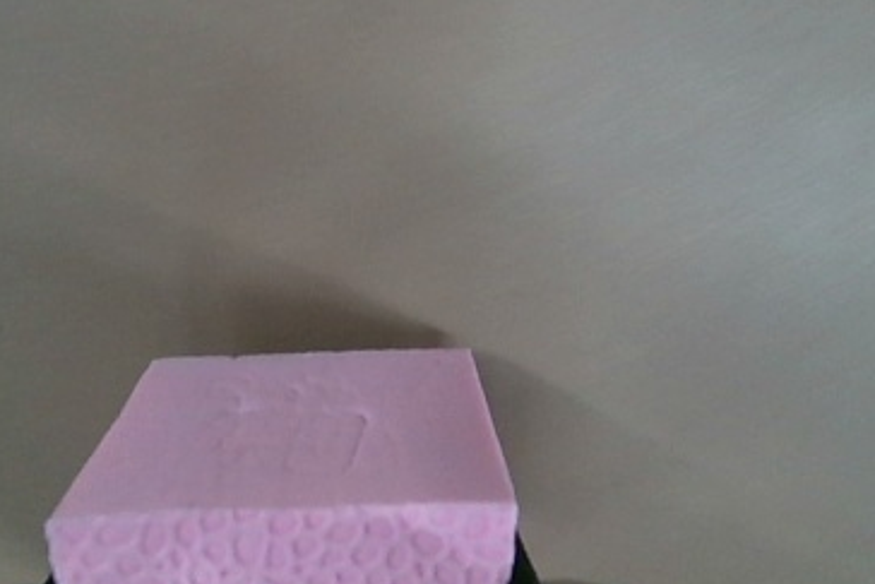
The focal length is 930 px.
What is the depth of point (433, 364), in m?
0.164
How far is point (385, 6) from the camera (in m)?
0.174
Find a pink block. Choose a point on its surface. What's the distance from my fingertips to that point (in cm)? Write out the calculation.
Where the fingertips would meet: at (305, 529), depth ≈ 16.4 cm
Pink block: at (282, 537), depth ≈ 11.4 cm
Forward = object depth - fingertip depth = 11.4 - 16.4 = -5.0 cm
Right of the fingertips ≈ 0.0 cm
Down from the fingertips ≈ -1.7 cm
Straight-line distance = √(forward² + right² + down²) = √((-5.0)² + 0.0² + (-1.7)²) = 5.3 cm
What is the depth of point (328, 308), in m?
0.183
